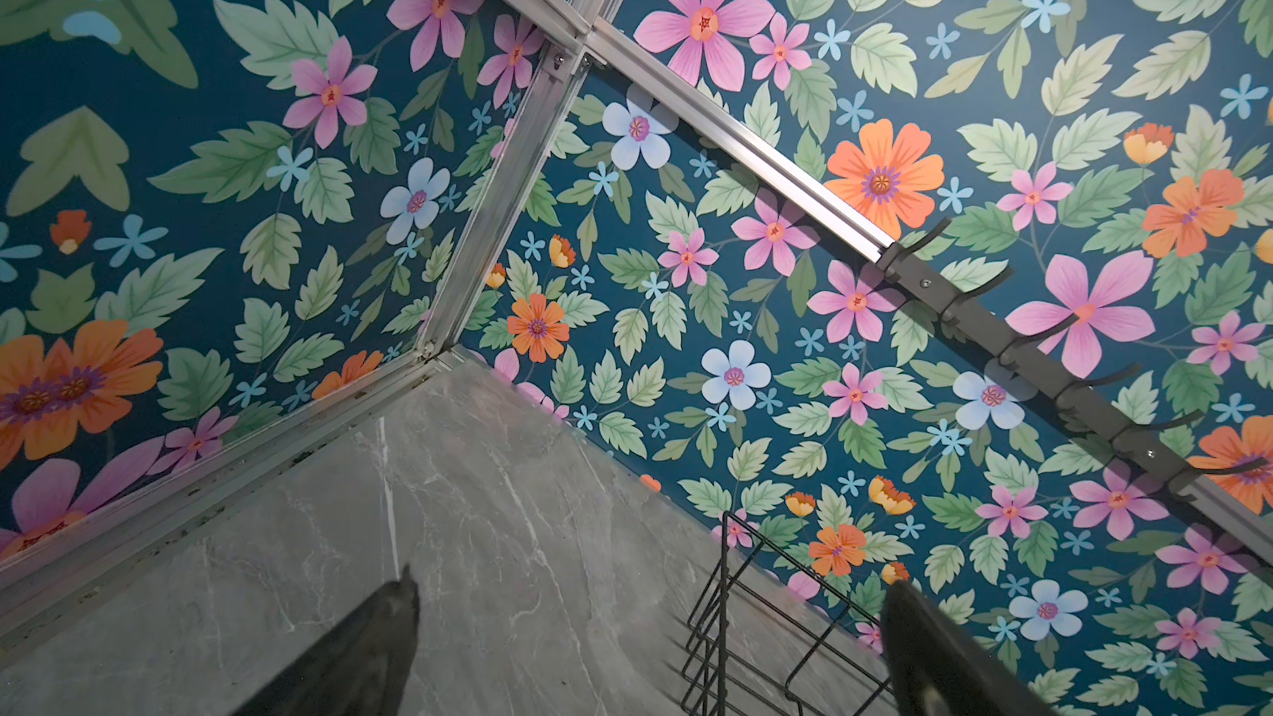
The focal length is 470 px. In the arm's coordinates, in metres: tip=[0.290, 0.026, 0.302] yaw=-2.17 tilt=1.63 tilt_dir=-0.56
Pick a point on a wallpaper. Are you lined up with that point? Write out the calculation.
Wallpaper: pixel (261, 102)
Where the gripper would land, going straight down: below the picture
Gap right in the picture ≈ -0.240 m
Gap up in the picture ≈ 0.243 m
Picture right, in the arm's axes = (cos(yaw), sin(yaw)) = (cos(-2.17), sin(-2.17)) = (-0.564, -0.826)
Picture up, in the arm's axes = (-sin(yaw), cos(yaw)) = (0.826, -0.564)
Move = gap right × picture right + gap up × picture up = -0.240 × (-0.564, -0.826) + 0.243 × (0.826, -0.564) = (0.336, 0.061) m
New position = tip + move = (0.290, 0.026) + (0.336, 0.061) = (0.626, 0.087) m
Distance to move = √(0.336² + 0.061²) = 0.341 m
Lined up (within 0.02 m)? 0.341 ≥ 0.02, so no
